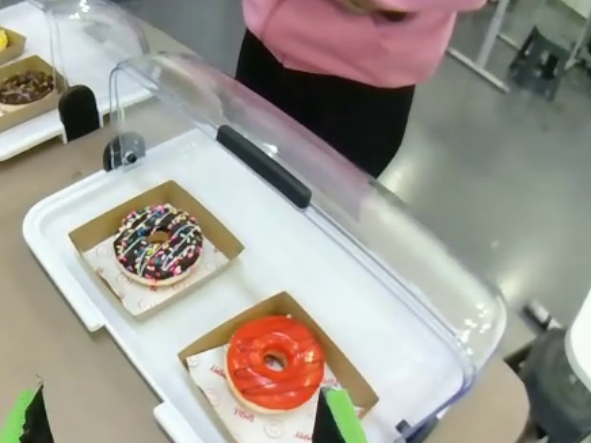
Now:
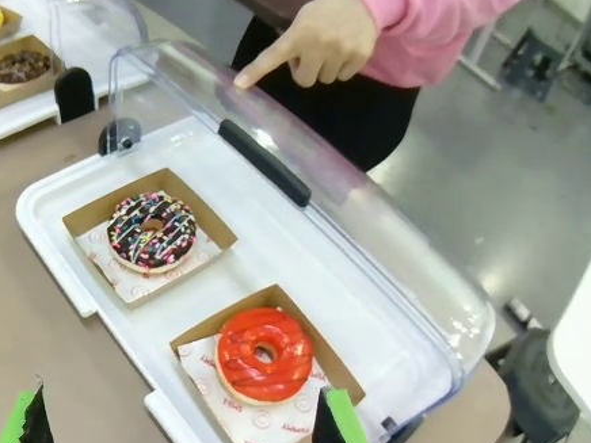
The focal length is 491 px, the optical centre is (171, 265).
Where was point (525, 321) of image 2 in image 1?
[544, 323]
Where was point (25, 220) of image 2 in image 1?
[32, 237]
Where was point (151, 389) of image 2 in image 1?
[160, 401]
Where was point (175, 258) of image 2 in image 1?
[182, 269]
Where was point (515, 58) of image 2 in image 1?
[522, 59]
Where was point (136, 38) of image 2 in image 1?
[137, 53]
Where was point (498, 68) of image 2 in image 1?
[505, 70]
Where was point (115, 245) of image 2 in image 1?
[122, 259]
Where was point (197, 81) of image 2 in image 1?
[198, 93]
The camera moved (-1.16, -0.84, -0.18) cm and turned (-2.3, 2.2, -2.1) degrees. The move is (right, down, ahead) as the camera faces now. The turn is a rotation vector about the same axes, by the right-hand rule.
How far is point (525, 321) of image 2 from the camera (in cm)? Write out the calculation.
In image 1: (544, 323)
Lens distortion: too large to triangulate
Depth ≈ 161.5 cm
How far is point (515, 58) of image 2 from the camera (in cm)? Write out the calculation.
In image 1: (522, 59)
Lens distortion: too large to triangulate
Depth ≈ 257.3 cm
